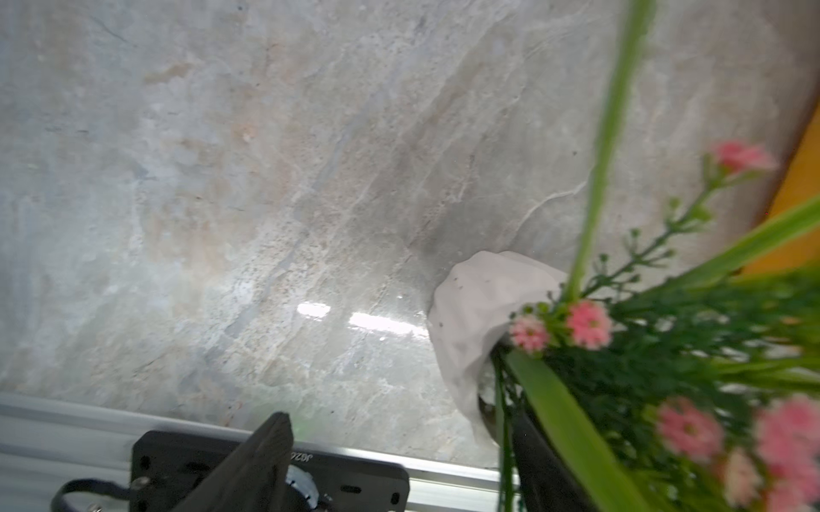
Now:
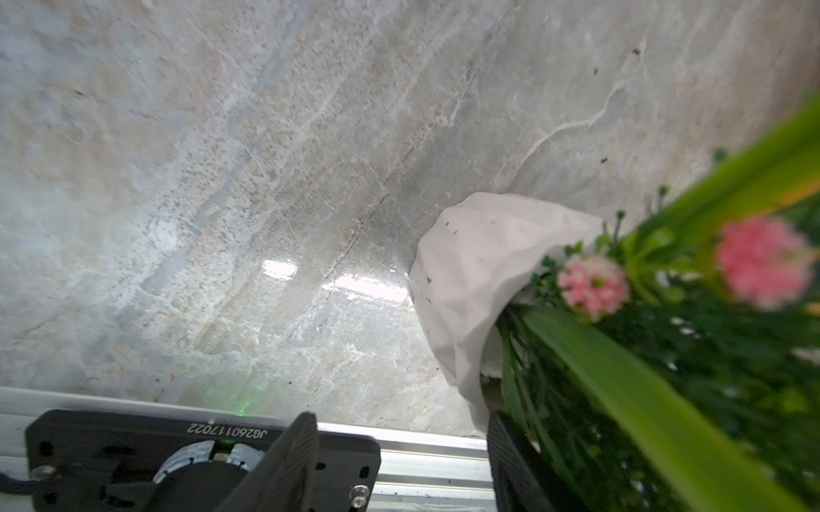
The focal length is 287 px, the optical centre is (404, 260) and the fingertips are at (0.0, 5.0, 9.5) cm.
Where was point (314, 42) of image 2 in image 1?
[356, 153]
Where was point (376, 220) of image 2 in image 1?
[403, 276]
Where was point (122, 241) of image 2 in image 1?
[214, 297]
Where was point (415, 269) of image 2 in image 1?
[432, 314]
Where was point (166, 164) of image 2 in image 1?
[250, 241]
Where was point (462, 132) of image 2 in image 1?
[468, 206]
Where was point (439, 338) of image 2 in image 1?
[449, 373]
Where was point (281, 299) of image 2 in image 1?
[327, 340]
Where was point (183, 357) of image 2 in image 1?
[250, 389]
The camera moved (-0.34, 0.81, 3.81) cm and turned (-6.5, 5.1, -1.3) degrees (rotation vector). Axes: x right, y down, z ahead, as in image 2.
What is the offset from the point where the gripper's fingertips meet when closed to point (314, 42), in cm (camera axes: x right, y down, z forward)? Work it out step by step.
Same point in image 1: (356, 153)
Lens distortion: small
Corrected for the turn = (356, 153) rotated by (6.5, -5.1, 1.3) degrees = (329, 110)
Disparity in y = 110 - 42 = 68 px
Pixels from centre = 110 - 260 = -150 px
Depth = (focal length * move down - pixels from centre * move ahead) / disparity = (287 * 0.81 - (-150) * 3.81) / 68 = (232.47 - (-571.5)) / 68 = 803.97 / 68 = 11.8 cm
Right of the camera ~ -3.7 cm
Down from the camera ~ -8.4 cm
From the fingertips = (right, down, depth) - fingertips = (-3.7, -8.4, 11.8) - (0.0, 5.0, 9.5) = (-3.7, -13.4, 2.3) cm
Would the fingertips close on that exact spot? no
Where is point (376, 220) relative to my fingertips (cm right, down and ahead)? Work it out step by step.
Same point in image 1: (403, 276)
Lens distortion: small, but non-square pixels can throw off triangulation
Estimated depth ~ 15.4 cm
Right of the camera = (x - centre x) * depth / focal length = (376 - 404) * 15.4 / 287 = -1.5 cm
Down from the camera = (y - centre y) * depth / focal length = (220 - 260) * 15.4 / 287 = -2.1 cm
From the fingertips = (right, down, depth) - fingertips = (-1.5, -2.1, 15.4) - (0.0, 5.0, 9.5) = (-1.5, -7.1, 5.9) cm
Would the fingertips close on that exact spot? no
